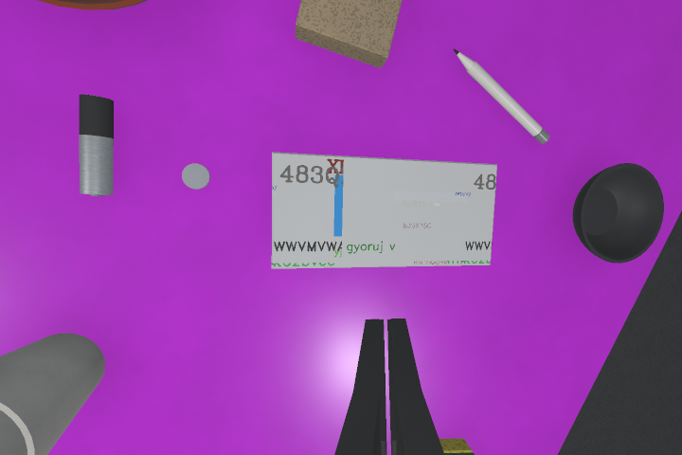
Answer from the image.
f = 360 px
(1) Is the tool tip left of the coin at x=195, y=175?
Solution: Nope.
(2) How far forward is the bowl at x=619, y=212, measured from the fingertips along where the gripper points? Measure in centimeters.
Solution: Approx. 24.1 centimeters.
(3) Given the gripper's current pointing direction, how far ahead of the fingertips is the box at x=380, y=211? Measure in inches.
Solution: Approx. 4.1 inches.
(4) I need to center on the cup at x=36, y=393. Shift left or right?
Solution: Left.
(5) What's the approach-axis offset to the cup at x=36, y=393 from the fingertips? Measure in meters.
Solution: Approx. 0.056 meters.
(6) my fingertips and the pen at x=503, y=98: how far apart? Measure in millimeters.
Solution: Approx. 266 millimeters.
